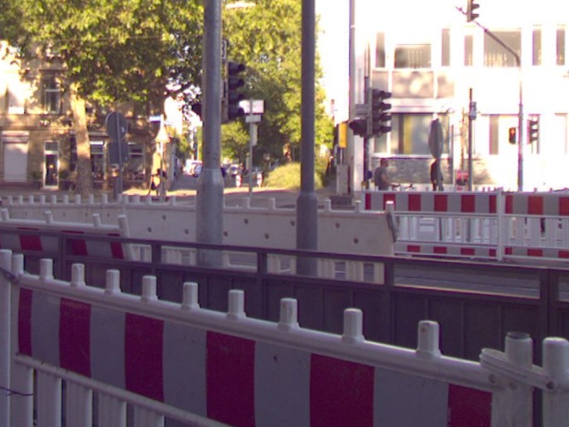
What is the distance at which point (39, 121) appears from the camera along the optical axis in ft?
169

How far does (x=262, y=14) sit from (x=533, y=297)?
112ft

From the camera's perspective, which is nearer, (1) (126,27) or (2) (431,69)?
(1) (126,27)

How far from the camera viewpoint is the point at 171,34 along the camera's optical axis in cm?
4070

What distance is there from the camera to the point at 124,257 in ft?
16.5

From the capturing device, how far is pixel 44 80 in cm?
5141

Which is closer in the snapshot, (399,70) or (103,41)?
(103,41)

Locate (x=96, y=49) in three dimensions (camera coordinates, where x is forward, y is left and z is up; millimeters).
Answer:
(37573, 8433, 7144)

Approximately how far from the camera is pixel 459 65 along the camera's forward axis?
38510 millimetres

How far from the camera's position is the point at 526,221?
14181mm

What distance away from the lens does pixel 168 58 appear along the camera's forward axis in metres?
43.0

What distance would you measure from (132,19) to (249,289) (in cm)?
2533

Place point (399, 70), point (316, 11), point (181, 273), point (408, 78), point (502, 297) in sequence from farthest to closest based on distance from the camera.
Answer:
1. point (399, 70)
2. point (408, 78)
3. point (502, 297)
4. point (181, 273)
5. point (316, 11)

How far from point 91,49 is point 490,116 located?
696 inches

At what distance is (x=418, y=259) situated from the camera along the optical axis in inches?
160

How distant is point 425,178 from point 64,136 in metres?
23.6

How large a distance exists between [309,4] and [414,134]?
3523 centimetres

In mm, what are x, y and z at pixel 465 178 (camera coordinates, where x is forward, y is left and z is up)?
(36302, -7190, 1428)

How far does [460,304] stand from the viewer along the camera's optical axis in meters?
9.91

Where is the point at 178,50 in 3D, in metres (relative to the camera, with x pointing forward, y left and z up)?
(43.60, 5.54, 8.17)

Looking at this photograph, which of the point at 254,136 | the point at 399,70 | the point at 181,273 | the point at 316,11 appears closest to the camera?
the point at 316,11

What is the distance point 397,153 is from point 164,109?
16314 mm

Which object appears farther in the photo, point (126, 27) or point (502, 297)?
point (126, 27)
